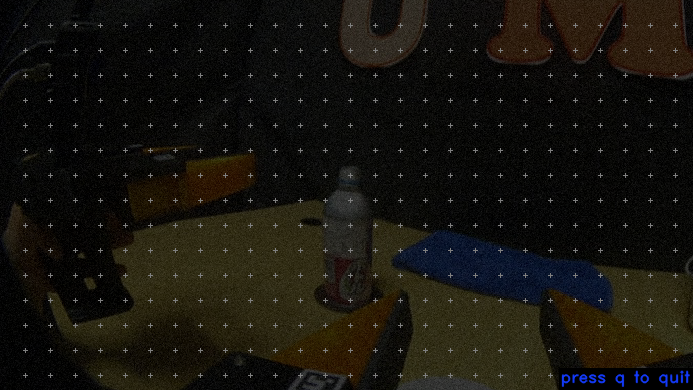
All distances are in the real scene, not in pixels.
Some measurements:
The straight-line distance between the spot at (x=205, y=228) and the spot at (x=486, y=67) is sixty-nine centimetres.
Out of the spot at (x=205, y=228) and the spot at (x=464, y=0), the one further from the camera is the spot at (x=205, y=228).
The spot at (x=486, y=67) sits fifty-one centimetres from the camera.
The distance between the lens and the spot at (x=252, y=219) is seventy-eight centimetres.
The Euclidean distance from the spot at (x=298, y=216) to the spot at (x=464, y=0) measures sixty-five centimetres.
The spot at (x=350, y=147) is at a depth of seventy-nine centimetres.
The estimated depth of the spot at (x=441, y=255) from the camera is fifty-three centimetres.
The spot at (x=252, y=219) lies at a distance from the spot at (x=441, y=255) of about forty-six centimetres.
